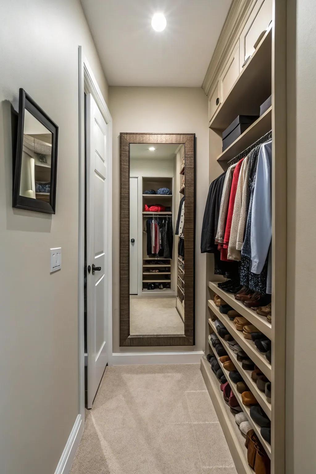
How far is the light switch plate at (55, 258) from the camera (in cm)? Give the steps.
Opposite edges: (55, 247), (55, 272)
True span across the view ≈ 11.5 cm
Span in pixels = 272 - 247 = 25 px
Focal length ≈ 240 px
Distance from the camera = focal length × true span / span in pixels = 240 × 11.5 / 25 = 110.4 cm
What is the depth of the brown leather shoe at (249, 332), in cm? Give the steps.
Opposite edges: (244, 337), (255, 326)
True span across the view ≈ 8.6 cm
Span in pixels = √((255 - 244)² + (337 - 326)²) = 16 px
Distance from the camera = focal length × true span / span in pixels = 240 × 8.6 / 16 = 129.0 cm
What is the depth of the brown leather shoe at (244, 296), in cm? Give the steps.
Opposite edges: (235, 299), (252, 293)
True span across the view ≈ 11.1 cm
Span in pixels = √((252 - 235)² + (299 - 293)²) = 18 px
Distance from the camera = focal length × true span / span in pixels = 240 × 11.1 / 18 = 148.0 cm
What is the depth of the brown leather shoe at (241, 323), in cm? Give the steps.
Opposite edges: (233, 320), (242, 330)
True span across the view ≈ 8.4 cm
Span in pixels = √((242 - 233)² + (330 - 320)²) = 13 px
Distance from the camera = focal length × true span / span in pixels = 240 × 8.4 / 13 = 155.1 cm
